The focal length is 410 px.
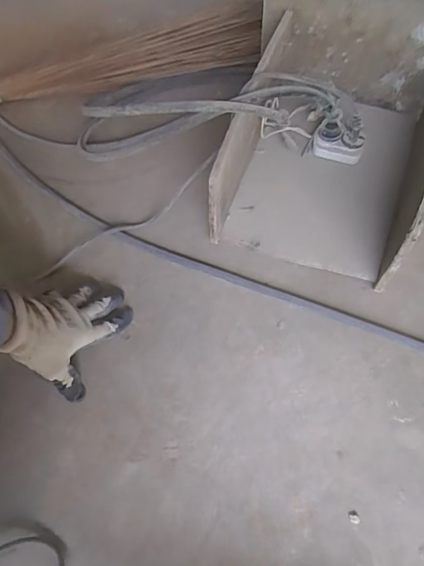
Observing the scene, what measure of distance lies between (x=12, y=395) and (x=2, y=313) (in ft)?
0.487

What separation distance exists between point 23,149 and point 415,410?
741 millimetres

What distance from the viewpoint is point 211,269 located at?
0.616 meters

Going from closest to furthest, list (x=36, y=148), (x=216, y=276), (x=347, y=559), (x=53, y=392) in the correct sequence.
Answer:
(x=347, y=559) < (x=53, y=392) < (x=216, y=276) < (x=36, y=148)

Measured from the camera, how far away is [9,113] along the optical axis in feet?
2.653

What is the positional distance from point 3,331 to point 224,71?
62.6cm

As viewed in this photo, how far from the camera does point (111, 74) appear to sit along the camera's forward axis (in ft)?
2.636

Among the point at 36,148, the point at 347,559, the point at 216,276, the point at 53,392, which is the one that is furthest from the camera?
the point at 36,148

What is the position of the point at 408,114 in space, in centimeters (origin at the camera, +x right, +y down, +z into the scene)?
(33.1, -28.1, 70.3)

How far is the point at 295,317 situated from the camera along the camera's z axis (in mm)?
574

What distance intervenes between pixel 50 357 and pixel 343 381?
1.193 feet

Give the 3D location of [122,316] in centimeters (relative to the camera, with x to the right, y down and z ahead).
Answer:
(-12.2, 4.7, 57.2)

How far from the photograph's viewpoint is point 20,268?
25.04 inches

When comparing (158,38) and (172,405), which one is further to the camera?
(158,38)

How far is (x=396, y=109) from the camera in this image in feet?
2.301

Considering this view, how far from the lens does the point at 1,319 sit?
1.448 ft

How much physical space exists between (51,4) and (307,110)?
2.541 ft

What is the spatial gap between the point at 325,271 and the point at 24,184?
1.658ft

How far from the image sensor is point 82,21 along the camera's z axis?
104.6 cm

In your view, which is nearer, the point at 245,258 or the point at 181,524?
the point at 181,524

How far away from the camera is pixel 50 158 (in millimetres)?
738

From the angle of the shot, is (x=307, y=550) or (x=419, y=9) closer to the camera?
(x=307, y=550)

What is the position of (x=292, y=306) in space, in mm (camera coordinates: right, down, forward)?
(115, 35, 580)
